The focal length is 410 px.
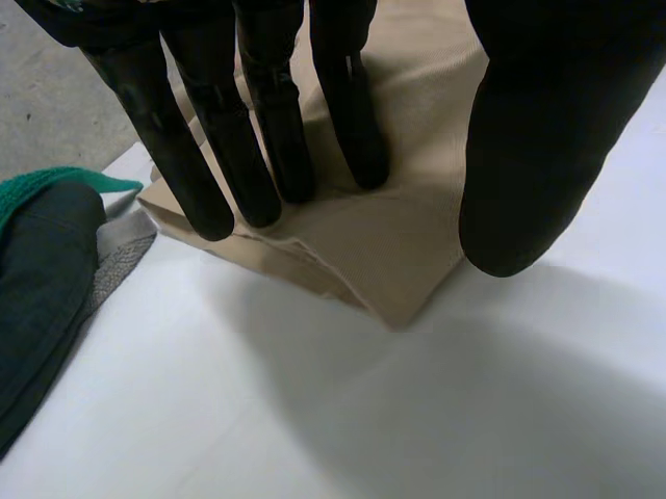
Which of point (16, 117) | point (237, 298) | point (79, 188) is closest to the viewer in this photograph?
point (237, 298)

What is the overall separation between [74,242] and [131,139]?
39.3cm

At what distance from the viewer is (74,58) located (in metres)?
0.514

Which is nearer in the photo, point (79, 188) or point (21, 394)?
point (21, 394)

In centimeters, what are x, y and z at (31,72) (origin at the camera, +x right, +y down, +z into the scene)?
(-36.9, -22.1, 49.4)

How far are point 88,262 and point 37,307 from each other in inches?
1.58

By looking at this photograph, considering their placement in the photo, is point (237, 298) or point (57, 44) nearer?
point (237, 298)

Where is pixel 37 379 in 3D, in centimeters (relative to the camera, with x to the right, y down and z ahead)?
(-14.7, 6.3, 20.1)

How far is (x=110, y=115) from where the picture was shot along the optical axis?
1.817 feet

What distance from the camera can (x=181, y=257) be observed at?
0.235 metres

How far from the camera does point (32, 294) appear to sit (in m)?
0.215

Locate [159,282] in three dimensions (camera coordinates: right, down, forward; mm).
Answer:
(-99, 17, 231)

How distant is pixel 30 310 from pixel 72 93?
17.00 inches

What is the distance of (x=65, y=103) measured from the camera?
20.54 inches

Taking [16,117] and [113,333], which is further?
[16,117]

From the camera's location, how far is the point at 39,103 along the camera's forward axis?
506 mm

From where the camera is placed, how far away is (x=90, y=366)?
0.199 meters

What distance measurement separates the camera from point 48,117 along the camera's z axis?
51.6 cm

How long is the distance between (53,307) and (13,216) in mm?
63

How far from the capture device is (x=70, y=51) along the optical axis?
510mm

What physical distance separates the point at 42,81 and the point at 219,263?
46.8cm

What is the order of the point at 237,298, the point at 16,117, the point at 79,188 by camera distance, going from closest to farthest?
the point at 237,298 → the point at 79,188 → the point at 16,117

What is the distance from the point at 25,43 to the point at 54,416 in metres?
0.503
